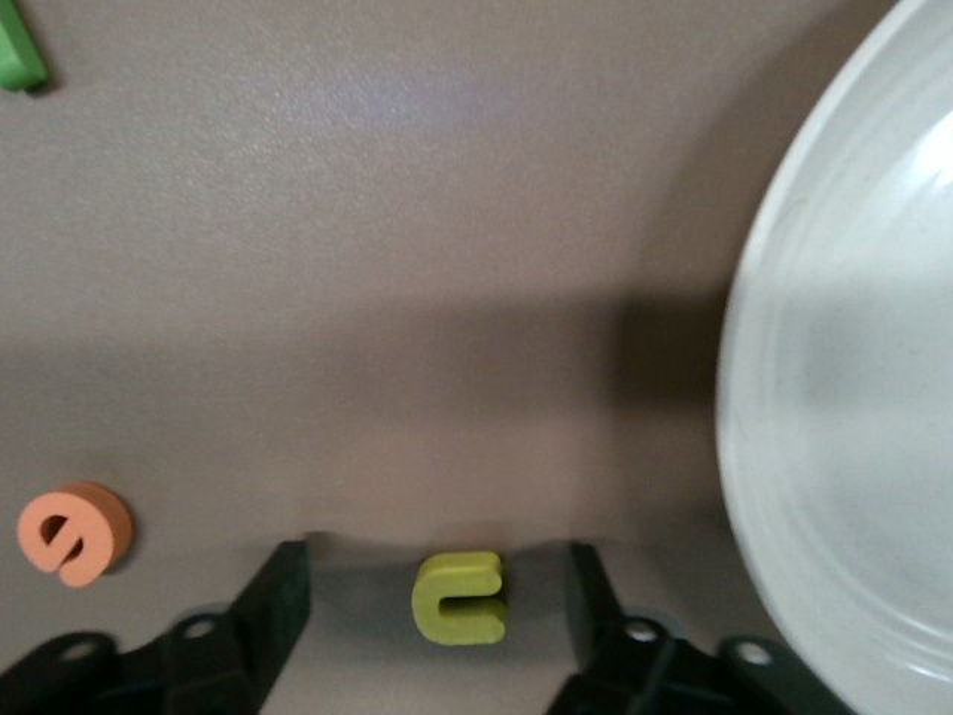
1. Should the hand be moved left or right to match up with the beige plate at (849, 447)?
right
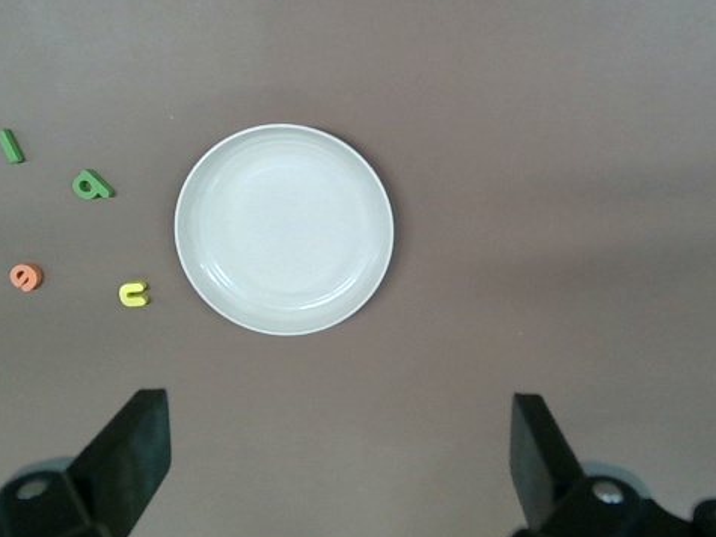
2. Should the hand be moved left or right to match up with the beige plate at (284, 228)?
left
